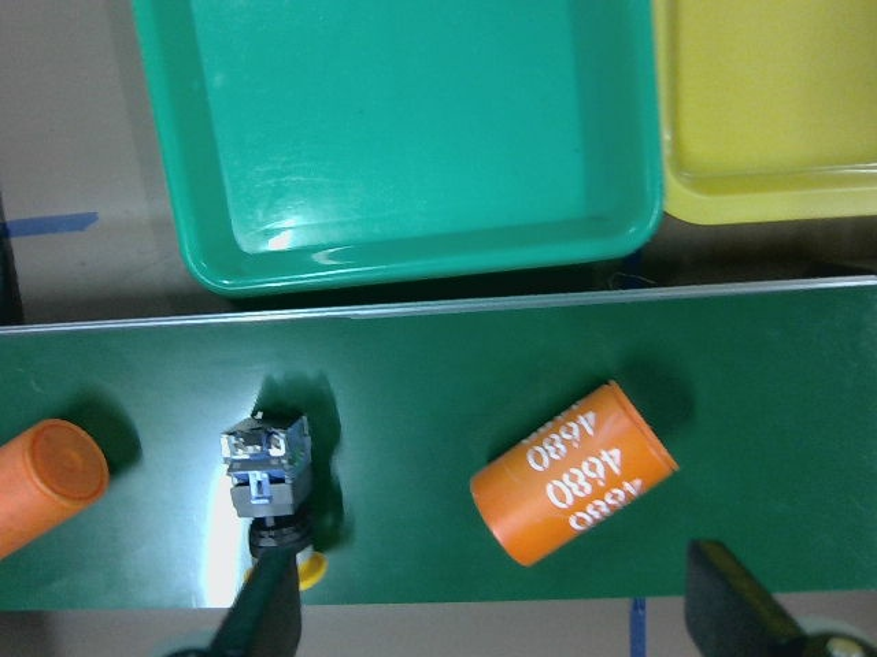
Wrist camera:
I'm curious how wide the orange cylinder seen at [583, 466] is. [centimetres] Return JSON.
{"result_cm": 4.5}
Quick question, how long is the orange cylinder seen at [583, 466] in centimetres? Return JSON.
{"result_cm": 8.0}
